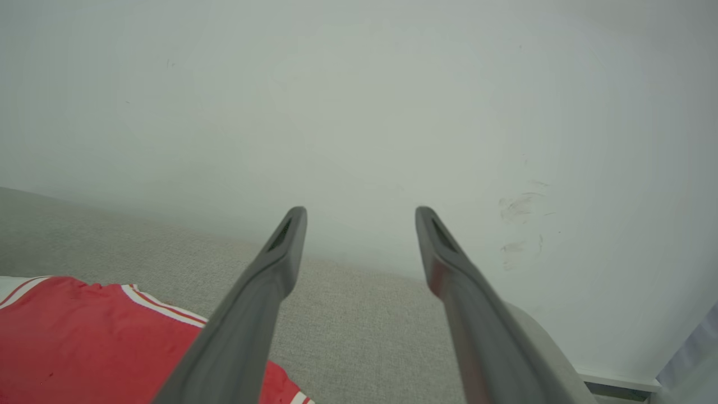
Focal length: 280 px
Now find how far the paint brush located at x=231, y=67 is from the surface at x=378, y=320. This photo doesn't show any paint brush.
